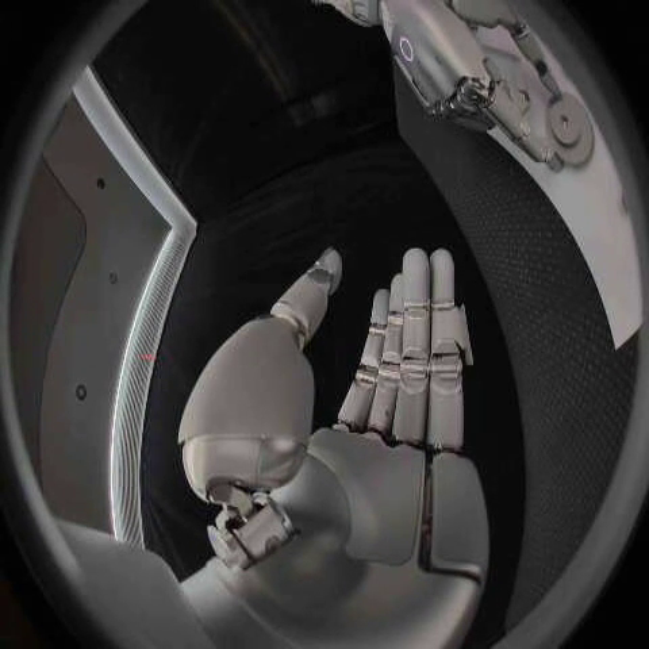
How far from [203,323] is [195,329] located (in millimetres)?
64

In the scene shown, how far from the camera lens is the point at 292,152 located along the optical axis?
104.3 centimetres

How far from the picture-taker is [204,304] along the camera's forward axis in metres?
0.852

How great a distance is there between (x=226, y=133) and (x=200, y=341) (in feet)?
3.455

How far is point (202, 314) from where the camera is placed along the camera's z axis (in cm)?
83.2

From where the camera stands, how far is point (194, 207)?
1.208 meters

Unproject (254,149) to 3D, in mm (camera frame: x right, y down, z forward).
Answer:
(-493, -955, 978)

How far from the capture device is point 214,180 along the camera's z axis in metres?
1.083

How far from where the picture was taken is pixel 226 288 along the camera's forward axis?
836mm

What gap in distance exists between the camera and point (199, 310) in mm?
853

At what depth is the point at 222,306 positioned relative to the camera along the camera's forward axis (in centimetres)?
79.6

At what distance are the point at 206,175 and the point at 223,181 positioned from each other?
0.483 feet

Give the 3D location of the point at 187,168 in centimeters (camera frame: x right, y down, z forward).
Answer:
(-103.1, -92.6, 93.1)

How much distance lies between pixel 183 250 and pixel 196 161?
21.86 inches

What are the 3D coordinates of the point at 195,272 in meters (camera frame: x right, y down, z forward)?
(-0.879, -0.283, 1.026)

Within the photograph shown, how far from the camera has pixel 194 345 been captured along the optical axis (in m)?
0.767

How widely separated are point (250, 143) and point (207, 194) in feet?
1.681
